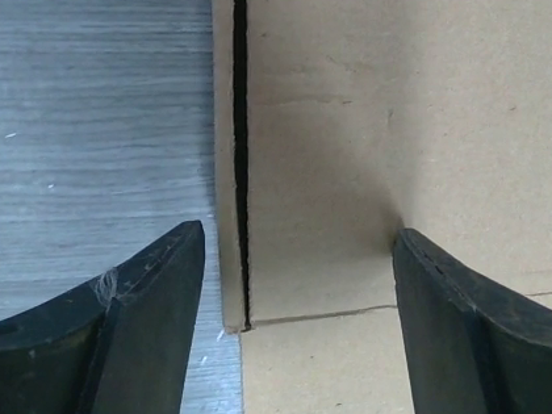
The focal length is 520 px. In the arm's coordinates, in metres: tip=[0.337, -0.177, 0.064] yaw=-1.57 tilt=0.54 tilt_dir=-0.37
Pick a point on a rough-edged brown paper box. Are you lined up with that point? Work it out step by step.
Rough-edged brown paper box: pixel (486, 30)
Spot straight below the gripper: (282, 203)
Error right in the image ≈ 0.069 m
Error up in the image ≈ 0.052 m
Image right, in the arm's axes = (cos(yaw), sin(yaw)) = (cos(-1.57), sin(-1.57)) = (0.001, -1.000)
Image up, in the arm's axes = (-sin(yaw), cos(yaw)) = (1.000, 0.001)
Move = error right × image right + error up × image up = 0.069 × (0.001, -1.000) + 0.052 × (1.000, 0.001) = (0.052, -0.069) m
Target = tip + move = (0.337, -0.177) + (0.052, -0.069) = (0.389, -0.246) m
Length of the move = √(0.052² + (-0.069)²) = 0.086 m
Lined up (within 0.02 m)? 0.086 ≥ 0.02, so no
